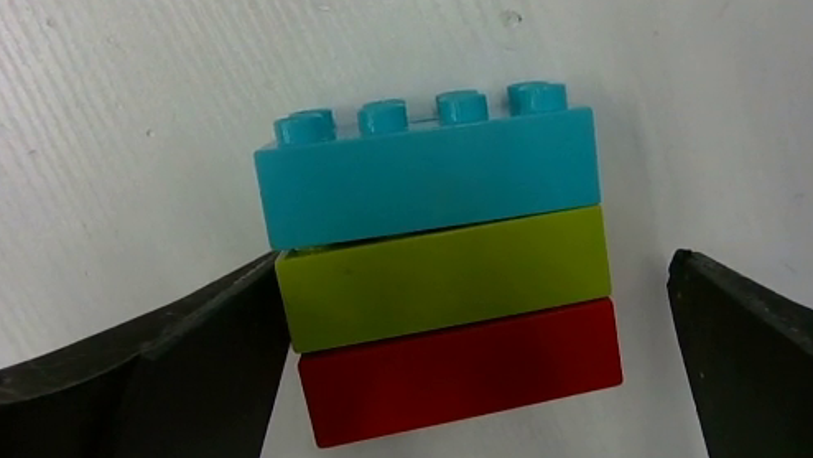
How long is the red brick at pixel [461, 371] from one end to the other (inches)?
2.5 inches
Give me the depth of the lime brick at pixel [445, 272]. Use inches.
4.9 inches
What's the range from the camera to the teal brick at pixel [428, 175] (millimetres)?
121 millimetres
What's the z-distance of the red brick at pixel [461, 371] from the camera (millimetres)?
129 millimetres
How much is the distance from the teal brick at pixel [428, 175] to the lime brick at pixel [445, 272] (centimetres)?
1.9 centimetres
